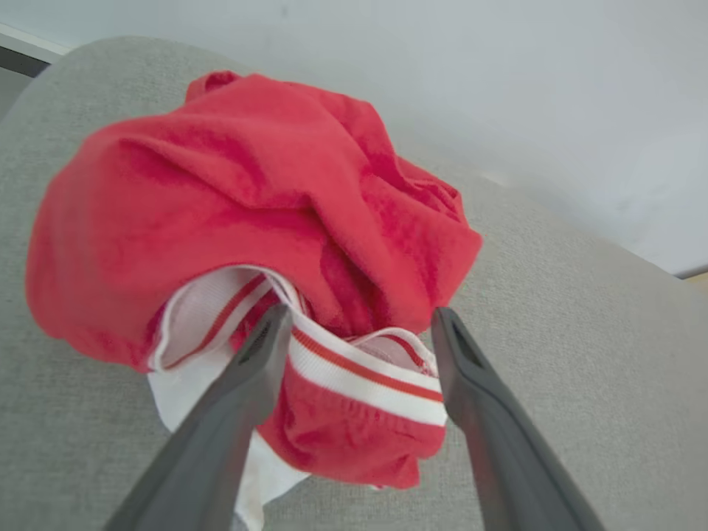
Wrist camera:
Prompt: How far are the point at (668, 86) and the wall at (558, 111) from each other in inches? Just the number.
Response: 4.8

Prompt: The point at (104, 480) from the point at (617, 485), distance in inches? Just the number.
Response: 12.0

Prompt: What depth does the camera see the wall at (558, 111) at in inches? Just the number.
Response: 18.4

Prompt: How far is it from the point at (180, 34) over to the point at (700, 100) in inches? Just the number.
Response: 24.9

Prompt: Please tell me the depth of the point at (2, 430) as seen from the camera. (Unit: inches) Just the number.
Response: 5.3

Prompt: What's the distance between the point at (2, 430) and the point at (665, 34) in inches? Just the number.
Response: 24.0

Prompt: What's the depth to the point at (700, 100) in inches? Just the number.
Response: 16.6

